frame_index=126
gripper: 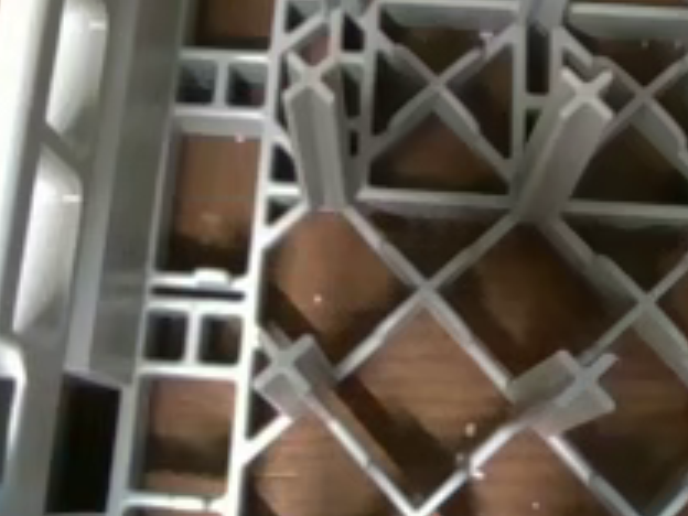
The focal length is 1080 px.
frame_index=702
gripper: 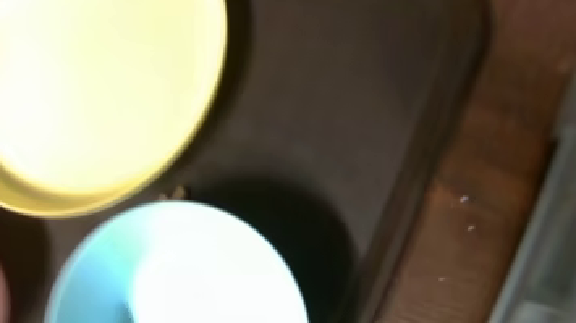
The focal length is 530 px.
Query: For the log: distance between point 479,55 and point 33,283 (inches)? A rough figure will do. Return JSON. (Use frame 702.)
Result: {"answer_in": 10}
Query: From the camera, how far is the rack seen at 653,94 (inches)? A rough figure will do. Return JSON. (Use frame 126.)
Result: {"answer_in": 11}
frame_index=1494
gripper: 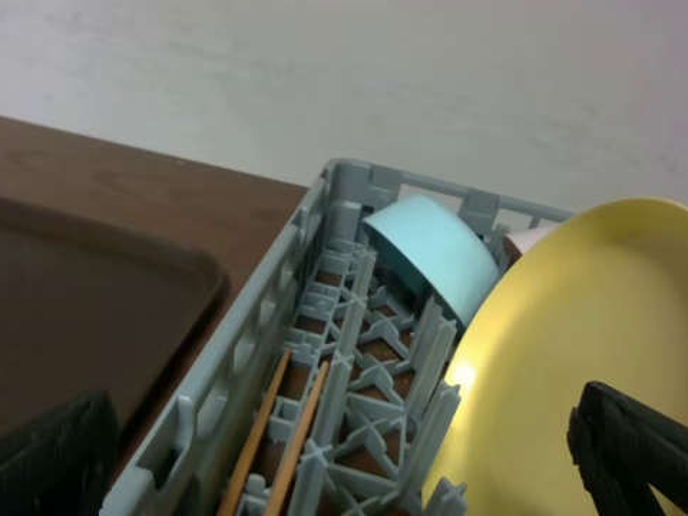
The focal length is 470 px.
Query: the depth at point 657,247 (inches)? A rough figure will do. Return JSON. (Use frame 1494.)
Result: {"answer_in": 8}
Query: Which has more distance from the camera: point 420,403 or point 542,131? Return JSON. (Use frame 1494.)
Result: {"answer": "point 542,131"}
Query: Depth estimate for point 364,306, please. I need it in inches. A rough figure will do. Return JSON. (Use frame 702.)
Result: {"answer_in": 10}
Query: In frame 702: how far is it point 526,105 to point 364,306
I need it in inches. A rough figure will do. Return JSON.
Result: {"answer_in": 5}
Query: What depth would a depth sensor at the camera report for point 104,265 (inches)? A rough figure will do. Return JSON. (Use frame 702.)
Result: {"answer_in": 9}
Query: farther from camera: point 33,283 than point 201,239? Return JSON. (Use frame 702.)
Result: {"answer": true}
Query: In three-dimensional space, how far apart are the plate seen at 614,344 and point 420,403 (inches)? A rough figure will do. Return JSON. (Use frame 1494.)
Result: {"answer_in": 5}
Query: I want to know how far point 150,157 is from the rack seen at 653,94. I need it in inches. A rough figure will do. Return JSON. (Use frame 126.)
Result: {"answer_in": 5}
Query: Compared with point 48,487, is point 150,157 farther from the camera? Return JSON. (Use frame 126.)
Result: {"answer": true}
